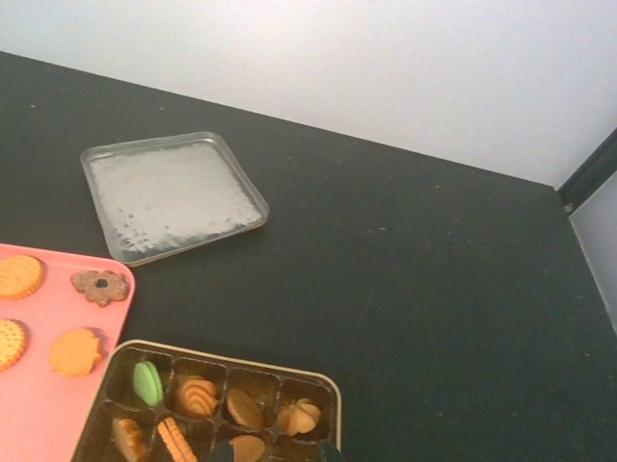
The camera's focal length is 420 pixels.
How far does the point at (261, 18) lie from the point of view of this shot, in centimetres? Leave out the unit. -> 55.9
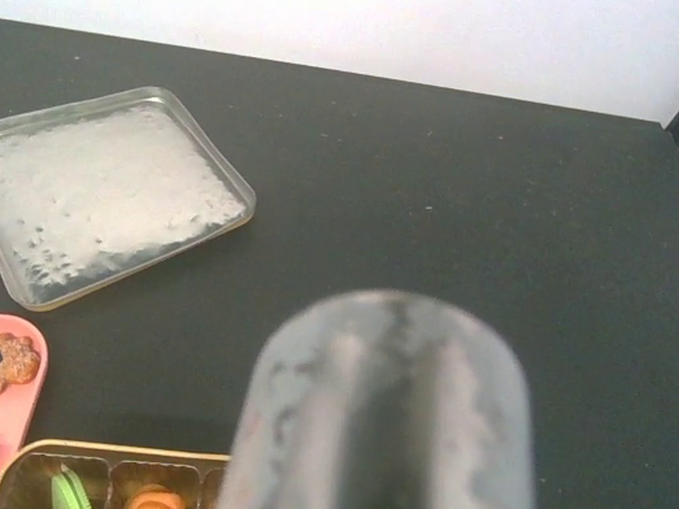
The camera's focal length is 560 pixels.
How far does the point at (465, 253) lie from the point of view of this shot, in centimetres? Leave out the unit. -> 45.3
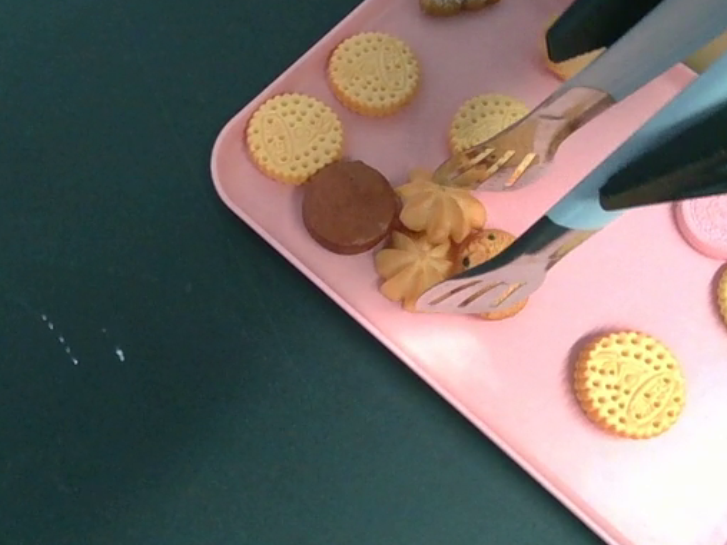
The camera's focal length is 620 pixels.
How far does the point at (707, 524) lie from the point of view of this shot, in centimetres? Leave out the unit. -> 27.3
